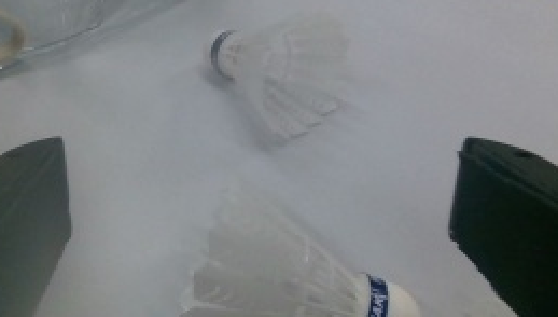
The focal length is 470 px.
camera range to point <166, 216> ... 20 centimetres
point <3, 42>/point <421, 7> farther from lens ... point <421, 7>
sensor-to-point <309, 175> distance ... 23 centimetres
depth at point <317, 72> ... 26 centimetres
